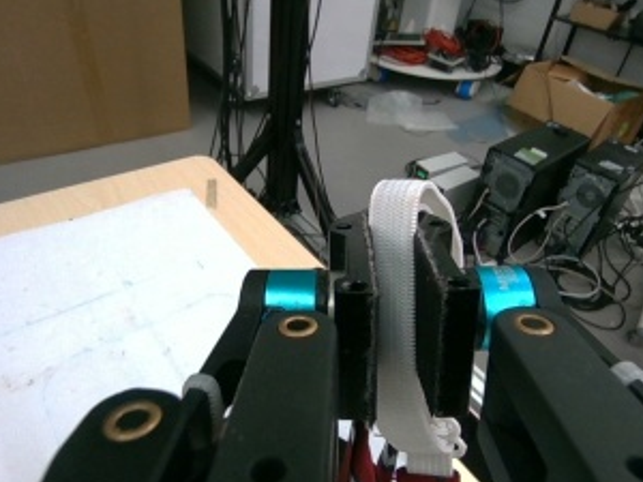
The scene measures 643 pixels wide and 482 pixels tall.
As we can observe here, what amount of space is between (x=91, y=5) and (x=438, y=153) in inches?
59.95

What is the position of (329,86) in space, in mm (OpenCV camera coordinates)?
(46, -877, 2637)

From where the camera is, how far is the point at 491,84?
300.1cm

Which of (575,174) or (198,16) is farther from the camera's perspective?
(198,16)

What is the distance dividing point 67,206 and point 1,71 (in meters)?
1.42

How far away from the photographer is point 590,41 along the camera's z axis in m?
2.70

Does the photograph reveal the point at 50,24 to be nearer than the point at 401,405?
No

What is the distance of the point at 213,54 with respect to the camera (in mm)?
2272

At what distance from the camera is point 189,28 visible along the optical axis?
2346 mm

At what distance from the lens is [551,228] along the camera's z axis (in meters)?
1.55

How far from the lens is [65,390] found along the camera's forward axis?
35.9cm

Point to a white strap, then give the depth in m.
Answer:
[399,290], 0.096 m

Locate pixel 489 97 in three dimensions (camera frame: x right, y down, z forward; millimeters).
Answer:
(1040, -886, 2820)

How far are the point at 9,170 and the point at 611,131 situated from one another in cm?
254.7

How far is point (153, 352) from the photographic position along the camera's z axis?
39.2cm

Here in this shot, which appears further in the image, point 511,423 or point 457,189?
point 457,189

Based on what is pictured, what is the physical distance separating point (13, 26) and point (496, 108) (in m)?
2.33

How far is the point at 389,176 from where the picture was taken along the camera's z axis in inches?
78.20
